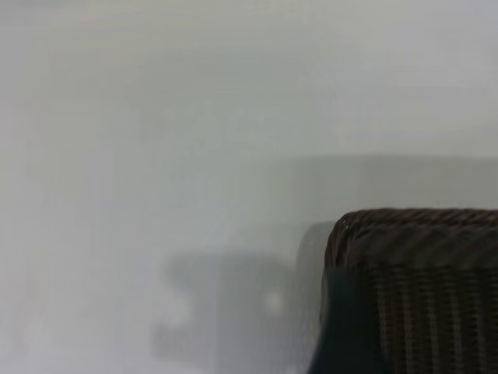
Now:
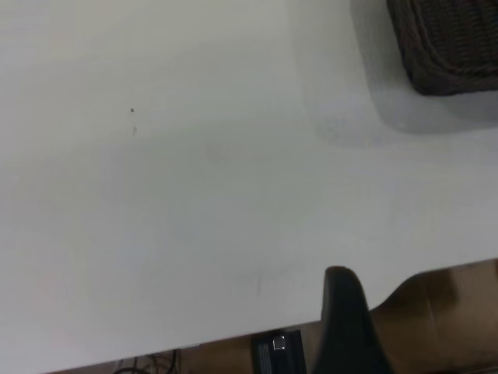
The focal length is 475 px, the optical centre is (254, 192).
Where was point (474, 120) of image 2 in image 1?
out of view
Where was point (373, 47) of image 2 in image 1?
[301, 333]
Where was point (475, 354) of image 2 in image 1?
out of view
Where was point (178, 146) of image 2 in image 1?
out of view
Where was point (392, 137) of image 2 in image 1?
out of view
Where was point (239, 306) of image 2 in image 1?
out of view
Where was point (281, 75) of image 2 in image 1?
[175, 361]
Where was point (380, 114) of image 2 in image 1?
out of view
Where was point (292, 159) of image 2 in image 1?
out of view
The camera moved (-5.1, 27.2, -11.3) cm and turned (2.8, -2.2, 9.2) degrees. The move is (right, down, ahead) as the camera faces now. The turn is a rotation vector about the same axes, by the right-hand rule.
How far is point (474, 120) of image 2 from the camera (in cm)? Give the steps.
Match in image 1: out of view, so can't triangulate
Depth by eye ≈ 46.2 cm
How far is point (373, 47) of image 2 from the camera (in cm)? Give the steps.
Match in image 1: (301, 333)
Lens distortion: small
With the camera's turn undone = (301, 333) rotated by (-2.8, 2.2, -9.2) degrees = (345, 348)
Parallax in y = 348 - 47 = 301 px
Pixels from centre = 348 - 192 = 156 px
Depth = (focal length * move down - pixels from centre * move ahead) / parallax = (475 * 27.2 - 156 * (-11.3)) / 301 = (12920 - (-1762.8)) / 301 = 14682.8 / 301 = 48.8 cm
